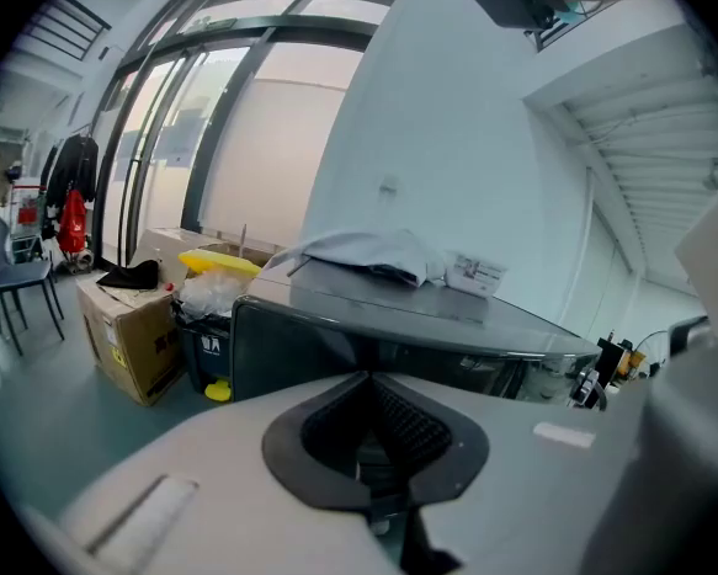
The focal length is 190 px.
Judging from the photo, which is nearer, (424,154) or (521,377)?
(521,377)

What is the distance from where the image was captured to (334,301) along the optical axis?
0.431 ft

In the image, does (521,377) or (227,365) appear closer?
(521,377)

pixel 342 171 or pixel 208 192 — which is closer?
pixel 342 171

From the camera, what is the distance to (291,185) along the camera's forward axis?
111.0 centimetres

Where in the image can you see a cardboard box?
[125,336]

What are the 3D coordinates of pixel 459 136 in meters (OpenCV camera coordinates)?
(0.575, -0.878, 0.810)

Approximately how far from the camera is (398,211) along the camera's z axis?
0.908 metres

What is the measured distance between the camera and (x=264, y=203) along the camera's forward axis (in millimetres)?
1133

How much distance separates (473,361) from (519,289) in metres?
1.470

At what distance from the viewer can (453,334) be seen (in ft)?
0.410

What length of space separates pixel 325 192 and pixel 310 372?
2.949 feet

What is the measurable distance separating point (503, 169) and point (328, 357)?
1434mm

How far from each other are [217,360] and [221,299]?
29.7cm

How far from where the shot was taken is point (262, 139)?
1.008m

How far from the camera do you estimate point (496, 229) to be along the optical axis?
969 millimetres

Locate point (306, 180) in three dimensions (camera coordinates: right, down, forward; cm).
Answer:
(-35.2, -70.4, 110.5)

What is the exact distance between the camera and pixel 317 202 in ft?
2.767
